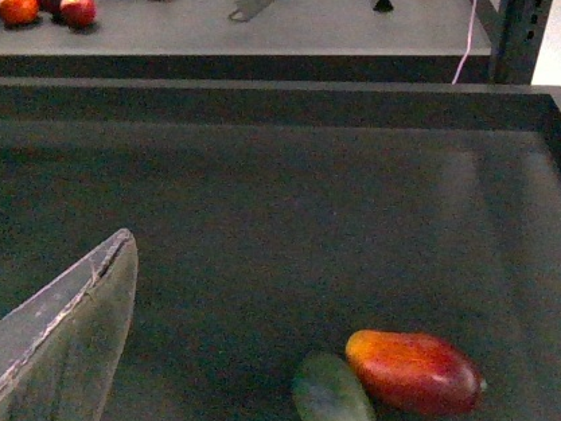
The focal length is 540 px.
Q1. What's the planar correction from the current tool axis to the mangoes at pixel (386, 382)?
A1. 5.7 cm right, then 35.5 cm down.

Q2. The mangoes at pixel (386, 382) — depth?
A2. 46.9 cm.

